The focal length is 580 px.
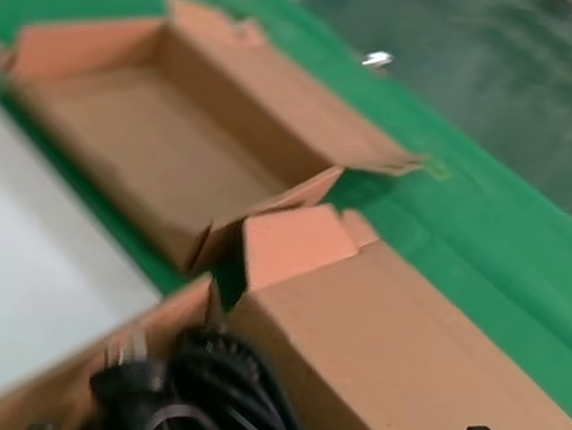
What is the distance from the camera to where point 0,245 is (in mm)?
357

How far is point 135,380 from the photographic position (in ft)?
0.863

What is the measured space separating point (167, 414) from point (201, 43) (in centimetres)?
42.2

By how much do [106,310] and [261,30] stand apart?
1.778ft

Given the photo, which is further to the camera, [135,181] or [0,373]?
[135,181]

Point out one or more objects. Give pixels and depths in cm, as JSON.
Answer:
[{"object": "bare box", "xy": [134, 132], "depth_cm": 50.0}]

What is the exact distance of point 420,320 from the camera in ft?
1.552

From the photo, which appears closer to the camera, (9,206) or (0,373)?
(0,373)

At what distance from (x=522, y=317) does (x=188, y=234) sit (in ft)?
1.178

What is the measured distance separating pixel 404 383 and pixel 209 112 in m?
0.321

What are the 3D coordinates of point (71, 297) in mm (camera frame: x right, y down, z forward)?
(-137, 53, 356)

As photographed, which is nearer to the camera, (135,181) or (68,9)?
(135,181)

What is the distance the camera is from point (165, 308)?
0.317m

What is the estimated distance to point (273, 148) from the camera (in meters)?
0.546

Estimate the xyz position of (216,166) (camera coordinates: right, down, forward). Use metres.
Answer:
(-0.064, -0.044, 0.520)

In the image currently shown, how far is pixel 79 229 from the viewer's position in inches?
15.68

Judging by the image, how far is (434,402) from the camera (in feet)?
1.288

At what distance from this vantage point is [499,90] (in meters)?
3.864
